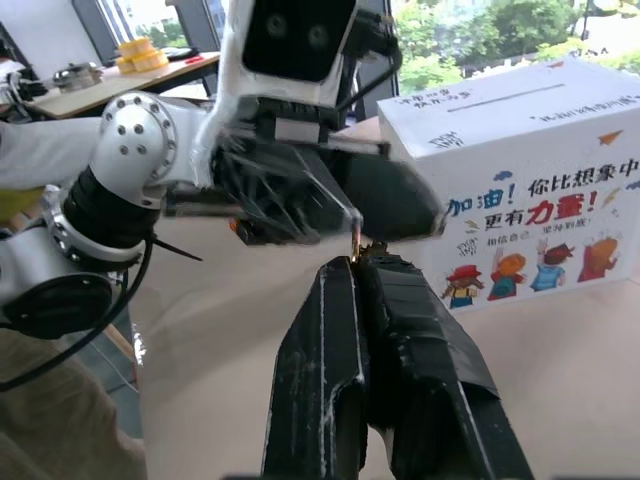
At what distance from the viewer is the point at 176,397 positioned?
0.306 meters

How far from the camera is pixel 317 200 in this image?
0.371 ft

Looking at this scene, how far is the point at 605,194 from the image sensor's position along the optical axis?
0.274 metres

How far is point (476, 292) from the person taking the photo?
1.022 feet

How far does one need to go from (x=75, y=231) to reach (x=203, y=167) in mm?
147

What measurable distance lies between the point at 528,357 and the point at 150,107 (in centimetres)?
30.1

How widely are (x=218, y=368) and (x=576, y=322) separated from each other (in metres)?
0.280

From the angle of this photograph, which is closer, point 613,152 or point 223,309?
point 613,152

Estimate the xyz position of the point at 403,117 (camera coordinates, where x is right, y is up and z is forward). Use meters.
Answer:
(0.069, 0.089, 0.310)

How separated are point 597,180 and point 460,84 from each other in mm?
133

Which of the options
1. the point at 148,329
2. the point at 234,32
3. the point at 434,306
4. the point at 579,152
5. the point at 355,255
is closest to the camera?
the point at 434,306

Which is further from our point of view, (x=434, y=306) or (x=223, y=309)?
(x=223, y=309)

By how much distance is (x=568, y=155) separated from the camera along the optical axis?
260 mm

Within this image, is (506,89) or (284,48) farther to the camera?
(506,89)

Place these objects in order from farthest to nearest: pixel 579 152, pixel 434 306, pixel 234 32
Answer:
pixel 579 152
pixel 234 32
pixel 434 306

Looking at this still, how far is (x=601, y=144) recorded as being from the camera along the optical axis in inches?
10.11

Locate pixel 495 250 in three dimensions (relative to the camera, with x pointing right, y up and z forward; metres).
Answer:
(0.135, -0.015, 0.294)

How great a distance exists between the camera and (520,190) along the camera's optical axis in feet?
0.891

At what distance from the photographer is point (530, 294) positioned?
1.031 ft

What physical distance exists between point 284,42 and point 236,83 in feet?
0.082

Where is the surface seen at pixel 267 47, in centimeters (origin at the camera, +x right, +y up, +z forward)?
(-1.8, 7.0, 15.1)

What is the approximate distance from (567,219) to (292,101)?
22.9cm

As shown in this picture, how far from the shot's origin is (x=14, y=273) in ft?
0.849
